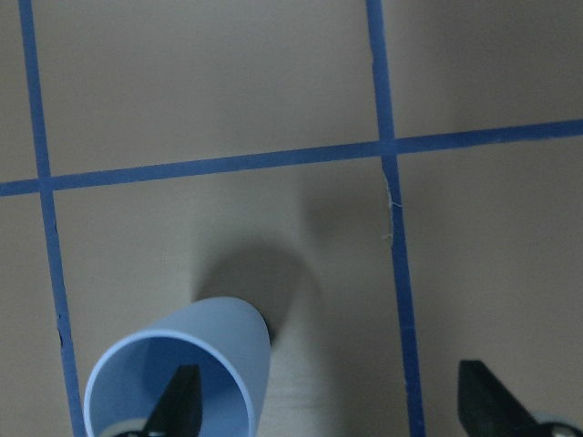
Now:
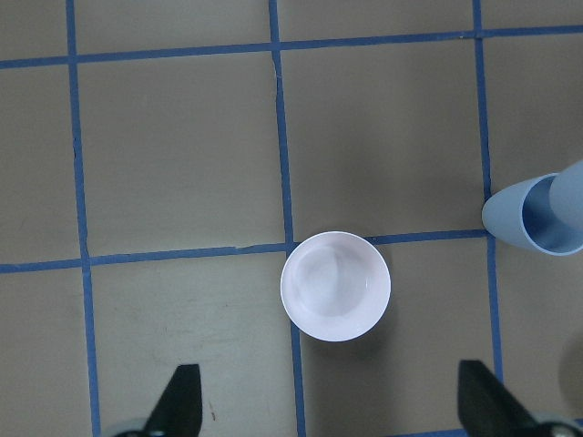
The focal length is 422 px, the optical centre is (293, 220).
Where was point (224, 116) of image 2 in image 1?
[299, 278]
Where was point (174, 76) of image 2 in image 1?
[210, 208]
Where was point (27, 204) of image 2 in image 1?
out of view
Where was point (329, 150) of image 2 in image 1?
[494, 338]
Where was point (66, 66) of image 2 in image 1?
[35, 196]
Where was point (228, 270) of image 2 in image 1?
out of view
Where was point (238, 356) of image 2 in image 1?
out of view
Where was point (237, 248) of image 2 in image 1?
out of view
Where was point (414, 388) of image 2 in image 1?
out of view
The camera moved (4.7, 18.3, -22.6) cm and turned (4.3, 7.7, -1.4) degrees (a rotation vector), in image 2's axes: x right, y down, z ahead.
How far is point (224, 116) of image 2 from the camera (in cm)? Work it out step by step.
Same point in image 1: (299, 278)
Lens distortion: small
With the camera's turn undone = (299, 278) rotated by (-4.3, -7.7, 1.4) degrees = (240, 311)
Parallax in y = 311 - 116 = 195 px
Pixels from centre = 311 - 220 = 91 px
Depth = (focal length · move down - pixels from centre · move ahead) / parallax = (422 · 18.3 - 91 · (-22.6)) / 195 = (7722.6 - (-2056.6)) / 195 = 9779.2 / 195 = 50.1 cm
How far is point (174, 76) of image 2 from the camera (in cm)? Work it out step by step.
Same point in image 1: (210, 208)
Lens distortion: small
With the camera's turn undone = (210, 208) rotated by (-4.3, -7.7, 1.4) degrees = (149, 237)
Parallax in y = 237 - 76 = 161 px
Pixels from centre = 237 - 220 = 17 px
Depth = (focal length · move down - pixels from centre · move ahead) / parallax = (422 · 18.3 - 17 · (-22.6)) / 161 = (7722.6 - (-384.2)) / 161 = 8106.8 / 161 = 50.4 cm
